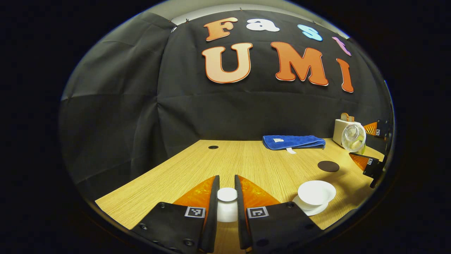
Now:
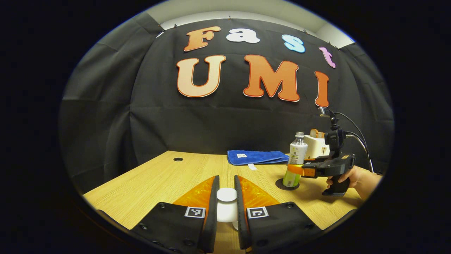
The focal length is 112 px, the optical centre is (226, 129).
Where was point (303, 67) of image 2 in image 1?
[325, 54]
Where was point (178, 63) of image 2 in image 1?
[203, 52]
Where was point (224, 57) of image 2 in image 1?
[250, 44]
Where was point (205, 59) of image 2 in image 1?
[232, 47]
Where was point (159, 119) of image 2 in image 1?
[190, 108]
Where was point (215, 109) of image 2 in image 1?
[250, 94]
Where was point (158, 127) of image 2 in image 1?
[189, 116]
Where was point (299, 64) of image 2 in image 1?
[321, 51]
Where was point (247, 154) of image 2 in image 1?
[283, 139]
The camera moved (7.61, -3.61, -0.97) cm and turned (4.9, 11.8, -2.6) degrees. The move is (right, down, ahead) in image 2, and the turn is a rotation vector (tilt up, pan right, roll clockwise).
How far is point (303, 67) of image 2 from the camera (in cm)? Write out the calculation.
In image 1: (325, 54)
Lens distortion: too large to triangulate
Estimated depth ≈ 52.0 cm
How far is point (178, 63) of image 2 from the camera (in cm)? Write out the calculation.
In image 1: (203, 52)
Lens distortion: too large to triangulate
Estimated depth ≈ 57.2 cm
